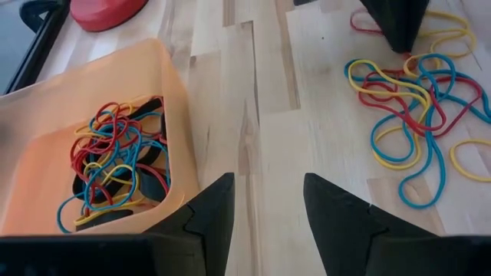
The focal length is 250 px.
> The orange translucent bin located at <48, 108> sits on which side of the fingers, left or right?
I'm going with left.
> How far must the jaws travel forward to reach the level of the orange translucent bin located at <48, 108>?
Close to 7.6 inches.
